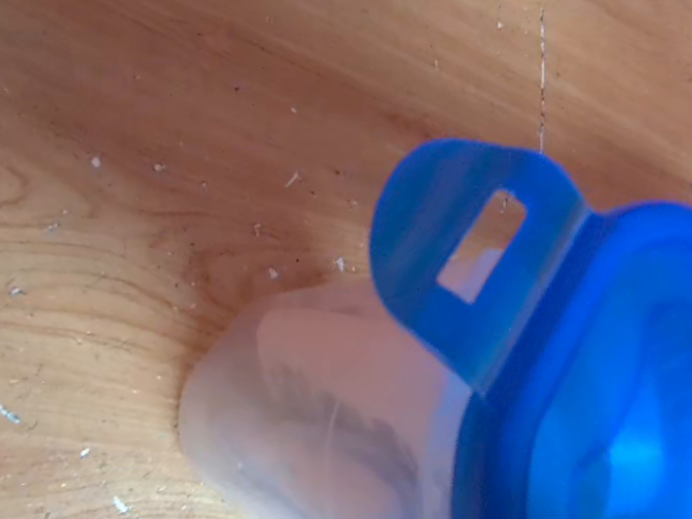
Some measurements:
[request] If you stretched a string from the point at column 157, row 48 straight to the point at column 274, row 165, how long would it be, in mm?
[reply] About 50 millimeters.
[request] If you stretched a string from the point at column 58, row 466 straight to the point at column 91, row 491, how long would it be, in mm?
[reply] About 12 millimeters.
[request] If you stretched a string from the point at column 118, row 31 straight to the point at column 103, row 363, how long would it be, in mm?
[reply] About 92 millimeters.
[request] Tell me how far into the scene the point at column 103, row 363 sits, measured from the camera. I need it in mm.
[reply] About 196 millimeters from the camera.
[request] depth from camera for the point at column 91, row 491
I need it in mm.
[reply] That's 191 millimeters.
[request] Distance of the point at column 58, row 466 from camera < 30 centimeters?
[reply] yes
